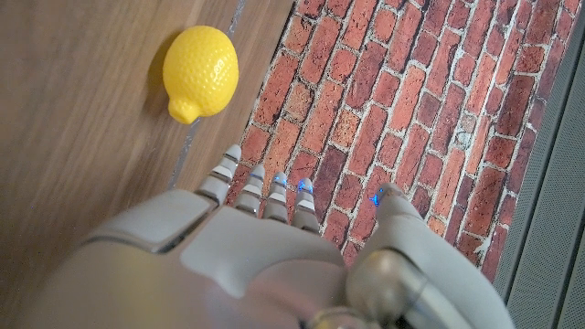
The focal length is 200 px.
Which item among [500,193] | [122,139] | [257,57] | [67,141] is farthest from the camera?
[500,193]

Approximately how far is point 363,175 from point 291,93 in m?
0.280

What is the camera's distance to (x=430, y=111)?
58.1 centimetres

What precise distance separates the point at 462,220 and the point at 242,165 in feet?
2.121

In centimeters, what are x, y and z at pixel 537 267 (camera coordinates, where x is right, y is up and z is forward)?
(126.0, -46.1, 106.1)

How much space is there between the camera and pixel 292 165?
53.0 cm

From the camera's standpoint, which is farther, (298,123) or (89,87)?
(298,123)

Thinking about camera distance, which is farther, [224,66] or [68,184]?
[224,66]

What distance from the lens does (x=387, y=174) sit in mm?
559

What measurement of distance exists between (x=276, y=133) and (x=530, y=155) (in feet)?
2.460

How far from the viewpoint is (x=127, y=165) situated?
17.6cm

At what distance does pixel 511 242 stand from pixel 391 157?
3.814 feet

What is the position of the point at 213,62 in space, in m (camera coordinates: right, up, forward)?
(-0.067, 0.081, 0.164)

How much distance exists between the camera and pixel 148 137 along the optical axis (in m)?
0.188

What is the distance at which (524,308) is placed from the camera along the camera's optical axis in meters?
1.051

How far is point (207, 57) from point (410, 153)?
0.568 meters

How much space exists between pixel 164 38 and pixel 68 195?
12.5 centimetres

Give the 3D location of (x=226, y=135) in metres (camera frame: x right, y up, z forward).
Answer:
(-0.138, 0.065, 0.400)

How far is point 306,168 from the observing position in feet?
1.748

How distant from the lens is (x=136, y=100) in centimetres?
16.0

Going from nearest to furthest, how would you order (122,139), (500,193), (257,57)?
(122,139) < (257,57) < (500,193)

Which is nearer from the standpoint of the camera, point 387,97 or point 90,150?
point 90,150

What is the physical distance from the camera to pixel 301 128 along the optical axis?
536 millimetres
